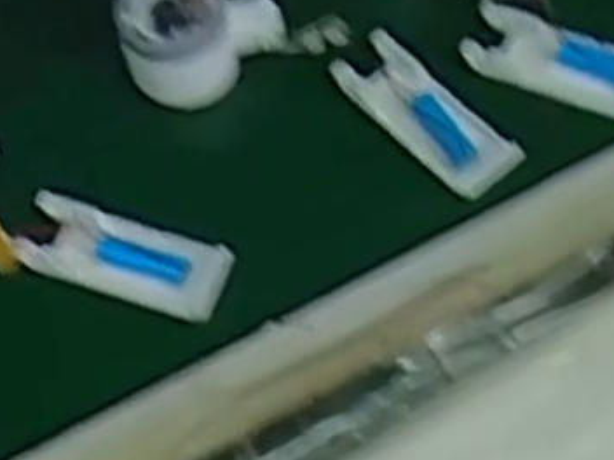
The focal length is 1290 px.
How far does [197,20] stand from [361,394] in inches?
8.50

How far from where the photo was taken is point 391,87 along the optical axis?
692 millimetres

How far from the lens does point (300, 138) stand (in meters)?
0.724

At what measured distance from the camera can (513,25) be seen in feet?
2.314

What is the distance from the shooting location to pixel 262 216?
753 millimetres

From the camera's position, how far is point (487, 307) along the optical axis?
62.8 cm

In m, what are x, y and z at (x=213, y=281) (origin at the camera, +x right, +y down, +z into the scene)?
(-0.046, 0.026, 0.640)

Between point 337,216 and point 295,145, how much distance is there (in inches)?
1.84

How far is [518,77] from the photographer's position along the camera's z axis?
70.3 centimetres

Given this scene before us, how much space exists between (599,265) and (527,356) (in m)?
0.059

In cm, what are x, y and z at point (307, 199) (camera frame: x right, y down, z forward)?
(0.0, -1.7, 73.3)

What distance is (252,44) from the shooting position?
0.700m

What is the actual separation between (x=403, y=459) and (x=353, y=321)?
7.1 centimetres

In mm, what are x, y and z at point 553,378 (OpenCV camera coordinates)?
(120, 73, 623)

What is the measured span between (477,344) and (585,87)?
0.164m

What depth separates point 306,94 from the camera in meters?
0.715

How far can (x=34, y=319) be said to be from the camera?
0.877 meters

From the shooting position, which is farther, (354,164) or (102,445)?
(354,164)

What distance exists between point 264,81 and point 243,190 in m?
0.069
